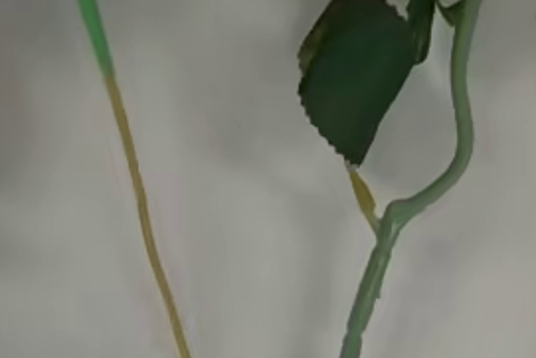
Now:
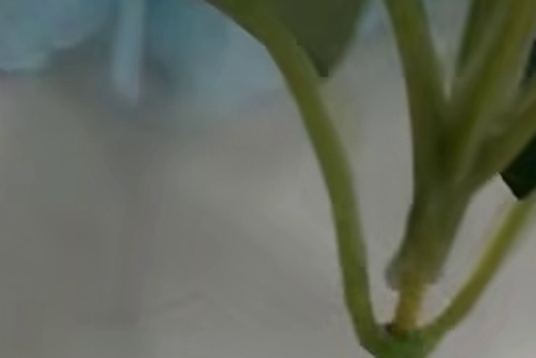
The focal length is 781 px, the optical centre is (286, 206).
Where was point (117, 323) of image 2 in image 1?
[51, 4]
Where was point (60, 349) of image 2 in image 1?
[30, 25]
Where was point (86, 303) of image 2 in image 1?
out of view
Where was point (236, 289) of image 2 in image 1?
out of view
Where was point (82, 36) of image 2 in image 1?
out of view
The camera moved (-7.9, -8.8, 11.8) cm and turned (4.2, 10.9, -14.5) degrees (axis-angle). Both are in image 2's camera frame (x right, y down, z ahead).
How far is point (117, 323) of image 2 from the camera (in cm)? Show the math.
Same point in image 1: (51, 4)
Lens distortion: small
With the camera's turn undone = (51, 4) rotated by (-4.2, -10.9, 14.5) degrees = (-59, -23)
Parallax in y = -23 - 323 = -346 px
Pixels from centre = -23 - 206 = -229 px
Depth = (focal length * move down - pixels from centre * move ahead) / parallax = (781 * (-8.8) - (-229) * 11.8) / (-346) = (-6872.8 - (-2702.2)) / (-346) = -4170.6 / (-346) = 12.1 cm
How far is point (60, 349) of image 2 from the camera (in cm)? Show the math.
Same point in image 1: (30, 25)
Lens distortion: small
With the camera's turn undone = (30, 25) rotated by (-4.2, -10.9, 14.5) degrees = (-88, -9)
Parallax in y = -9 - 349 = -358 px
Pixels from centre = -9 - 206 = -215 px
Depth = (focal length * move down - pixels from centre * move ahead) / parallax = (781 * (-8.8) - (-215) * 11.8) / (-358) = (-6872.8 - (-2537)) / (-358) = -4335.8 / (-358) = 12.1 cm
